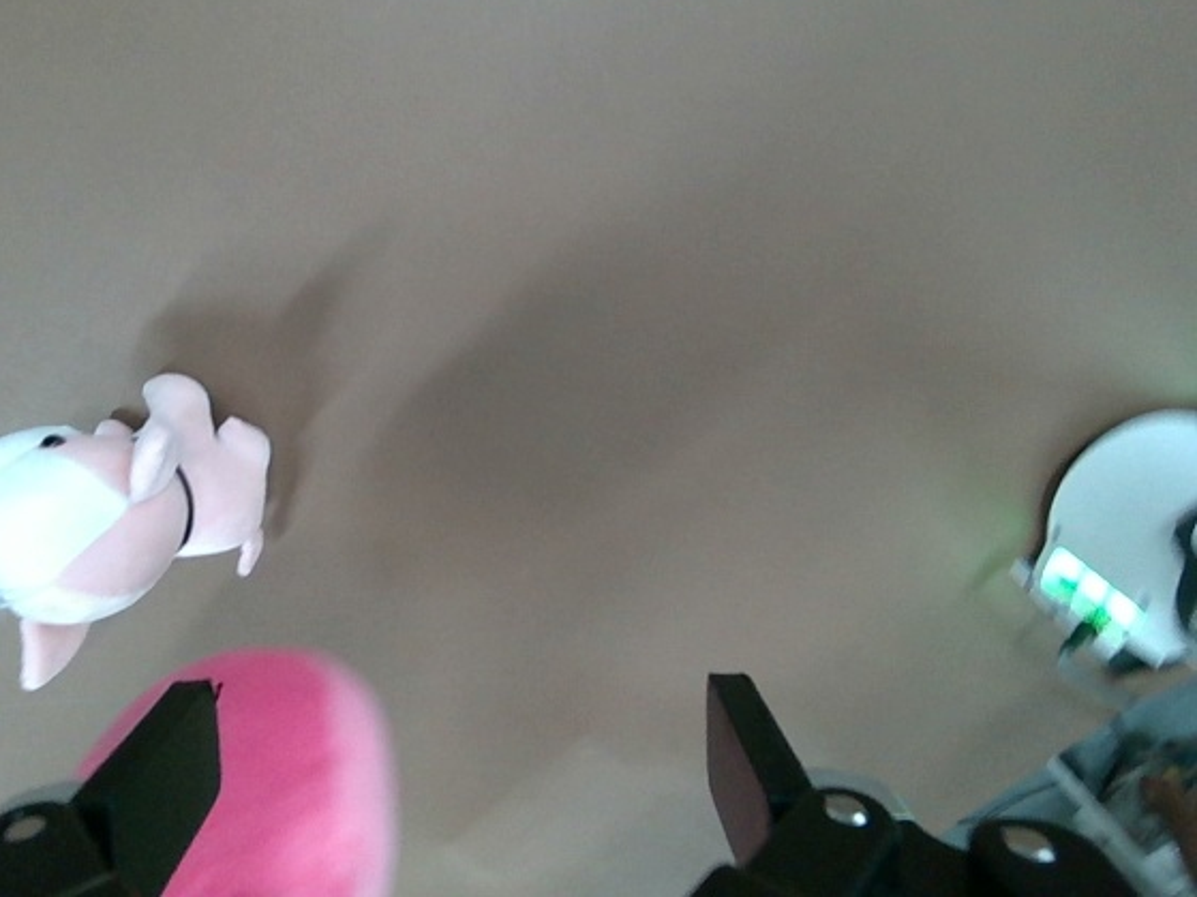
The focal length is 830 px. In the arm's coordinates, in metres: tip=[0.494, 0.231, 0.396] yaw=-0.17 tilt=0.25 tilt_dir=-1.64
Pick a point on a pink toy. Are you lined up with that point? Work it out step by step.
Pink toy: at (76, 517)
Where the gripper would land: (475, 257)
Offset right in the image ≈ -0.204 m
Offset up in the image ≈ -0.095 m
Image right, in the arm's axes = (cos(yaw), sin(yaw)) = (cos(-0.17), sin(-0.17)) = (0.986, -0.169)
Image up, in the arm's axes = (-sin(yaw), cos(yaw)) = (0.169, 0.986)
Move = offset right × image right + offset up × image up = -0.204 × (0.986, -0.169) + (-0.095) × (0.169, 0.986) = (-0.217, -0.059) m
New position = tip + move = (0.494, 0.231) + (-0.217, -0.059) = (0.277, 0.172) m
Length of the move = √((-0.217)² + (-0.059)²) = 0.225 m
Lined up (within 0.02 m)? 0.225 ≥ 0.02, so no
